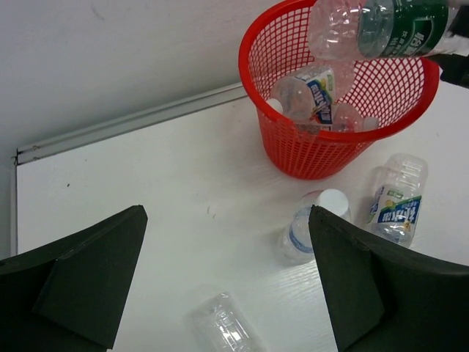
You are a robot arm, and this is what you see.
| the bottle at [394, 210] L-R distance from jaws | Right by 0.253 metres |
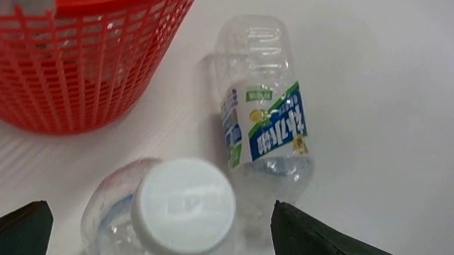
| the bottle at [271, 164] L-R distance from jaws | Right by 0.084 metres |
